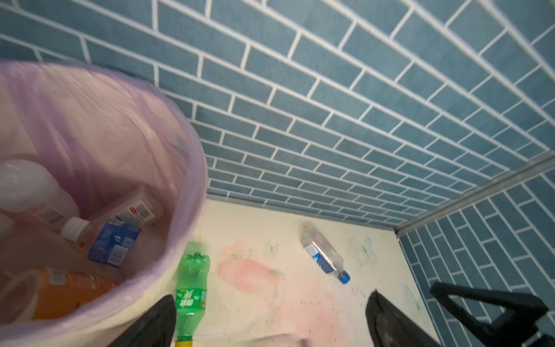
Input: For a person standing where the camera is and facing the same way, which hand, right or left, is nearer to the lilac bag @ (95, 124)?
Output: left
Input: To make the centring error on the green bottle @ (193, 268) worse, should the camera be rotated right or left?
Output: right
